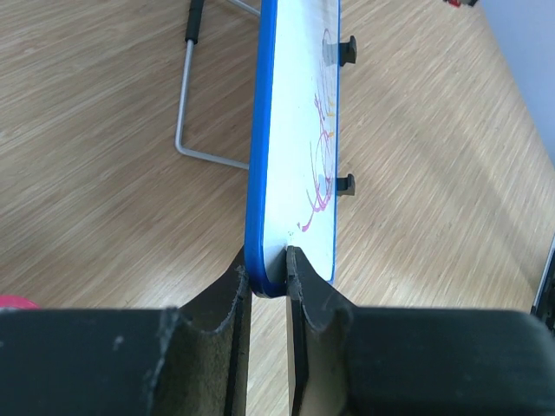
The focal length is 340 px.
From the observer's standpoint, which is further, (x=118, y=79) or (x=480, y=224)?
(x=480, y=224)

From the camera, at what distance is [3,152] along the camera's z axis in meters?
0.20

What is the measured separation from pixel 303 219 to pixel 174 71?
174 mm

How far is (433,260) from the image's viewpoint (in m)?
0.42

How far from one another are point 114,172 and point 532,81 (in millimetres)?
767

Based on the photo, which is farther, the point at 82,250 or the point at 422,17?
the point at 422,17

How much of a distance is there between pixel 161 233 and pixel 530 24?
0.73m

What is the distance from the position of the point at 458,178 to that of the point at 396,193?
143 mm

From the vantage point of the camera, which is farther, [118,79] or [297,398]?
[118,79]

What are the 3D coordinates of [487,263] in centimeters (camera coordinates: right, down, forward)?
(30.8, 7.8, 49.6)

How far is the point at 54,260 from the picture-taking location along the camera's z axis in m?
0.21

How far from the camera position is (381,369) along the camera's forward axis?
0.03 metres

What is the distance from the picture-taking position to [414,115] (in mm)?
439

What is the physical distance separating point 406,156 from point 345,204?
12.7cm

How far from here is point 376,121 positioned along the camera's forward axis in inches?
15.64

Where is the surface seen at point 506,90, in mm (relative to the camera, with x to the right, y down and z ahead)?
(412, -216, 610)

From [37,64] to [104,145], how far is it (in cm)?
6.3

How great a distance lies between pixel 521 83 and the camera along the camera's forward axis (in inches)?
25.74

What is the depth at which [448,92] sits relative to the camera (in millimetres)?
497

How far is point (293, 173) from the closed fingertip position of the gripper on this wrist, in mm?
38

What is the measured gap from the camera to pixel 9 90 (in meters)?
0.21

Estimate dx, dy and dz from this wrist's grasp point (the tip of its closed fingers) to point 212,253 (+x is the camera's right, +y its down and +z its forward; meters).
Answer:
(-0.048, 0.016, 0.118)

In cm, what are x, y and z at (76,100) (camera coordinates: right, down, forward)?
(-13.6, -7.4, 22.8)

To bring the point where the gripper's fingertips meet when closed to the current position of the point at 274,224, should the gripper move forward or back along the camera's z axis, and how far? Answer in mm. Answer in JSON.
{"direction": "back", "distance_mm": 18}

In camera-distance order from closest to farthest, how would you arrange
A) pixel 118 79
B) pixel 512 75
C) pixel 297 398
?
pixel 297 398
pixel 118 79
pixel 512 75

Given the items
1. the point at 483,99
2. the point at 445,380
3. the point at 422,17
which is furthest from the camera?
the point at 483,99

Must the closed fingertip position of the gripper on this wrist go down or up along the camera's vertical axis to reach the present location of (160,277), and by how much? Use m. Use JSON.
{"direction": "down", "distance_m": 0.030}
